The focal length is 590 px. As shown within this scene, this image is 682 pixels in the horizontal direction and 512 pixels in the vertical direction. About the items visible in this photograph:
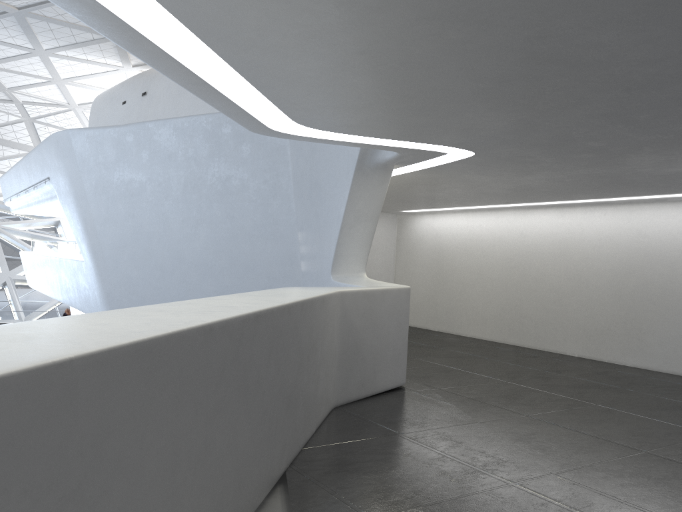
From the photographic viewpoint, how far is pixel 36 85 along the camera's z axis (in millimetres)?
40158

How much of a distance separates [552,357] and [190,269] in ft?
31.4

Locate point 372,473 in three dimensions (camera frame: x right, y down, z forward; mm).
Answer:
(316, 2168, 5908)

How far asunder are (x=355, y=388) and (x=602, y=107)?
5.09 meters

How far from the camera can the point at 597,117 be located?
6771 mm

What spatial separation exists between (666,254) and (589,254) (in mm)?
1885

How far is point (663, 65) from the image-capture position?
198 inches

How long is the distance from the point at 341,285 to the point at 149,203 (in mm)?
7778

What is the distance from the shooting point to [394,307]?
31.9ft

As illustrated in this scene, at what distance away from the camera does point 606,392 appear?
10585 mm

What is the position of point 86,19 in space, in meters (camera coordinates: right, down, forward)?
(-1.84, -1.71, 4.29)

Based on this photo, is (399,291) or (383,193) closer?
(399,291)

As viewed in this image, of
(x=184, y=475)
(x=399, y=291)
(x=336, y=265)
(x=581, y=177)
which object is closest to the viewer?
(x=184, y=475)

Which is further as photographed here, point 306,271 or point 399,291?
point 306,271

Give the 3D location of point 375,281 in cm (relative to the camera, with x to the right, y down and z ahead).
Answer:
(67, 49, 1132)

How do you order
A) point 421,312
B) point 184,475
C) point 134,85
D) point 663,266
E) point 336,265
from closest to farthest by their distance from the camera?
point 184,475 < point 336,265 < point 663,266 < point 421,312 < point 134,85

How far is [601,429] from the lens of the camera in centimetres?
806

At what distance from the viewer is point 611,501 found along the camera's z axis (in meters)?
5.51

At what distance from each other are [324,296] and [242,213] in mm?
8133

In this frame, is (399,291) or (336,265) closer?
(399,291)

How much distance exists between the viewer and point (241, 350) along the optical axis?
4.33 meters

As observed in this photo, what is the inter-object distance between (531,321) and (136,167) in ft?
39.1

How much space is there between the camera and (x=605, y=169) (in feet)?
32.6
